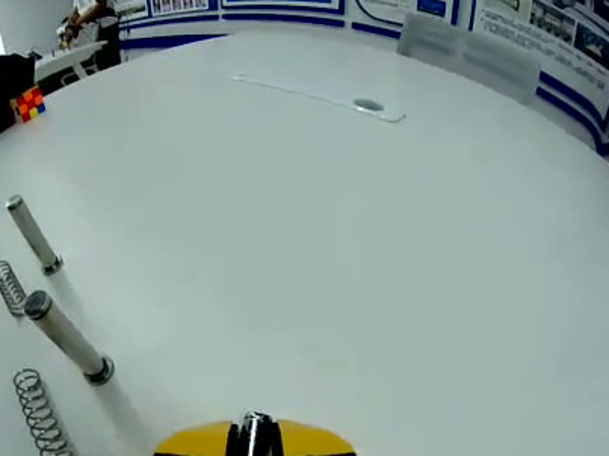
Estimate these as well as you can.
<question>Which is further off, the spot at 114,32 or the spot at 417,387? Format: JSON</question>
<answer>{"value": "spot at 114,32"}</answer>
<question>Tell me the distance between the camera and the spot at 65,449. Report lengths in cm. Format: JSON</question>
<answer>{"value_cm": 8.2}</answer>
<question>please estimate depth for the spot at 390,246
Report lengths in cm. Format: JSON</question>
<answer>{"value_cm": 19.7}</answer>
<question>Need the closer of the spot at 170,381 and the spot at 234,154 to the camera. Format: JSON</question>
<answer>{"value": "spot at 170,381"}</answer>
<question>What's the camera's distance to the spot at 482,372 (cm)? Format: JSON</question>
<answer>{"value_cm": 13.5}</answer>
